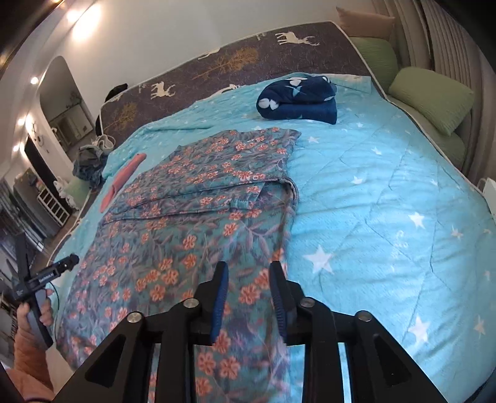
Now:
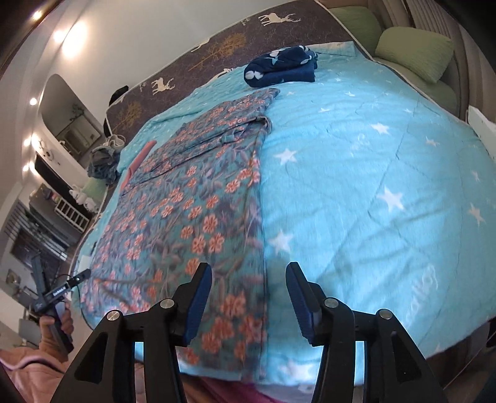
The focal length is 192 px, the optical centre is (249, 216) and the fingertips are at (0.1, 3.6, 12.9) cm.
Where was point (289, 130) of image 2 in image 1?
[323, 216]
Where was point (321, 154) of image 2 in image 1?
[361, 265]
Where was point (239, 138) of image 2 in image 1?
[254, 206]
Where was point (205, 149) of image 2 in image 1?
[208, 208]
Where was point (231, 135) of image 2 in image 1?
[245, 201]
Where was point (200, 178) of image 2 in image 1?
[201, 261]
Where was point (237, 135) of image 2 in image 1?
[252, 200]
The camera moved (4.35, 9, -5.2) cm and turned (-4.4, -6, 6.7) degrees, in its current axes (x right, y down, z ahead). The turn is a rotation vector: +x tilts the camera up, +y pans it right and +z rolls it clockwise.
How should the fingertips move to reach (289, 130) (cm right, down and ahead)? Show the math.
Same point in image 1: (323, 216)
Lens distortion: too large to triangulate
Depth by eye ≈ 25.3 cm
Right of the camera ≈ 5.7 cm
Down from the camera ≈ -12.4 cm
Offset = (right, down, depth) - fingertips = (5.7, -12.4, 25.3) - (0.1, 3.6, 12.9) = (5.6, -16.0, 12.4) cm
Is that point where the fingertips would close? no
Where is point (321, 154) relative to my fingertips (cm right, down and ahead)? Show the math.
Same point in image 1: (361, 265)
Lens distortion: too large to triangulate
Depth by eye ≈ 19.8 cm
Right of the camera ≈ 8.1 cm
Down from the camera ≈ -7.1 cm
Offset = (right, down, depth) - fingertips = (8.1, -7.1, 19.8) - (0.1, 3.6, 12.9) = (8.0, -10.7, 6.9) cm
Is that point where the fingertips would close? no
